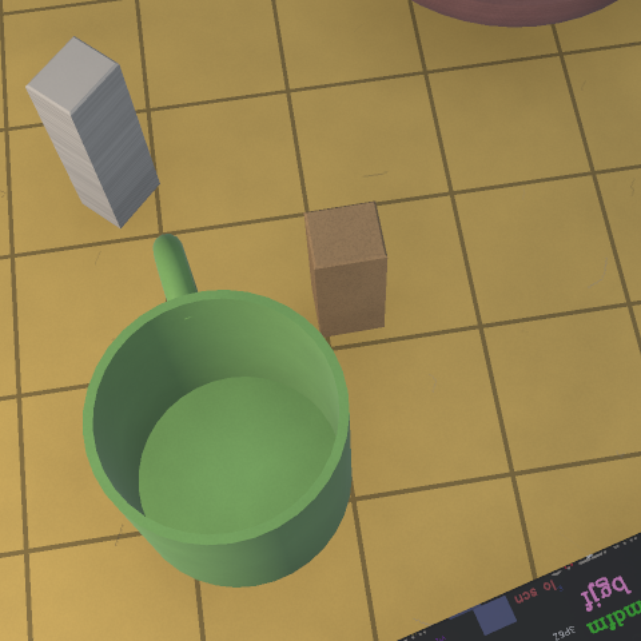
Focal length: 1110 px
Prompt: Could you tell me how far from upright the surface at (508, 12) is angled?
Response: roughly 6°

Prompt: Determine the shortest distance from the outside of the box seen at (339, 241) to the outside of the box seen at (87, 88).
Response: roughly 76 millimeters

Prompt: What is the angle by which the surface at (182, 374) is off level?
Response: roughly 90°

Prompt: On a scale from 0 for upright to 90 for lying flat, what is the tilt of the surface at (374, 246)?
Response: roughly 90°

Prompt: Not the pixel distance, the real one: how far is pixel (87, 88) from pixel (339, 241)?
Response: roughly 96 millimeters

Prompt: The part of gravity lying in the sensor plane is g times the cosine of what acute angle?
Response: roughly 68°

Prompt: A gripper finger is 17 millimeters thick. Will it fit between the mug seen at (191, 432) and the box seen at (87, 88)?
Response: yes

